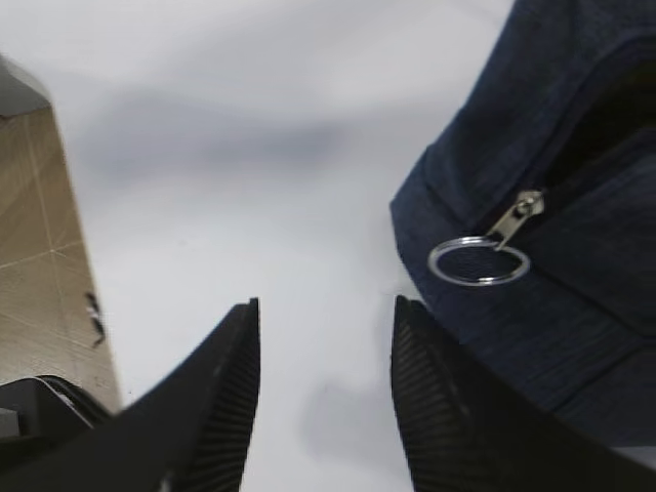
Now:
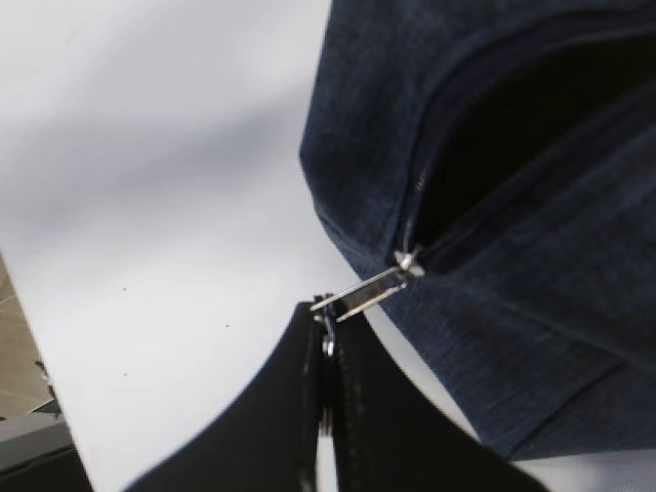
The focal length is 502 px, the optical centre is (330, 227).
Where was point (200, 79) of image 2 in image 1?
[271, 90]
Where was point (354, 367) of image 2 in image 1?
on the gripper
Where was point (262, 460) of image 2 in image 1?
on the gripper
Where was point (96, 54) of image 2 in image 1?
[182, 51]
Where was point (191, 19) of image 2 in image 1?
[269, 41]
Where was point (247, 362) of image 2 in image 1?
[281, 333]
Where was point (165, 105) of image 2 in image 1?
[237, 104]
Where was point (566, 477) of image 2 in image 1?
hidden
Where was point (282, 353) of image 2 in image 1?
on the gripper
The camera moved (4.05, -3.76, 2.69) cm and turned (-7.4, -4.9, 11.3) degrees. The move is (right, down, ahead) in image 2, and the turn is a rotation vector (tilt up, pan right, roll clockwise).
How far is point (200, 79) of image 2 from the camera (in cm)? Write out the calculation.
Same point in image 1: (271, 90)
Lens distortion: small
With the camera's turn undone = (271, 90) rotated by (7.4, 4.9, -11.3) degrees = (279, 30)
Parallax in x = 279 - 200 = 79 px
Pixels from centre = 279 - 330 = -51 px
Depth = (focal length * move right - pixels from centre * move ahead) / parallax = (502 * 4.05 - (-51) * 2.69) / 79 = (2033.1 - (-137.19)) / 79 = 2170.29 / 79 = 27.5 cm
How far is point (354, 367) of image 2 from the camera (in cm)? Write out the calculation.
Same point in image 1: it moves with the camera, so can't triangulate
Depth by eye: about 8.7 cm
